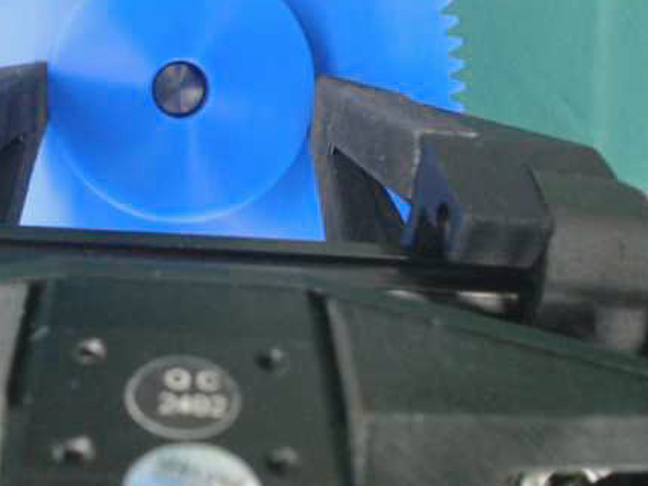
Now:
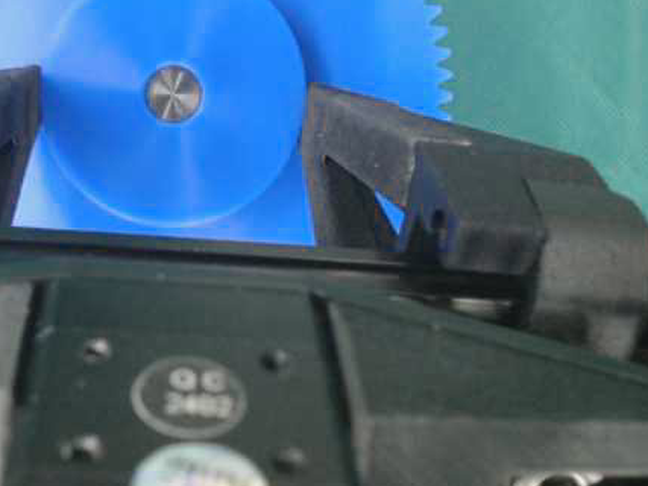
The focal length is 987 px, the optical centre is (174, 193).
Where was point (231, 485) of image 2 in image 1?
moved
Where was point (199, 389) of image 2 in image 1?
moved
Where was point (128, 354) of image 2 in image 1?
moved
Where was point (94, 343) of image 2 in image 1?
moved
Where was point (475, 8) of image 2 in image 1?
out of view
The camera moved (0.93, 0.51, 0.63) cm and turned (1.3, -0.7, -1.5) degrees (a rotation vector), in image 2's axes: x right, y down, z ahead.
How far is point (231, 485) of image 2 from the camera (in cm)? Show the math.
Match in image 1: it moved, so can't triangulate
Depth by eye: about 7.4 cm
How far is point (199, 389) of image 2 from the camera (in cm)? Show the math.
Match in image 1: it moved, so can't triangulate
Depth by eye: about 8.3 cm
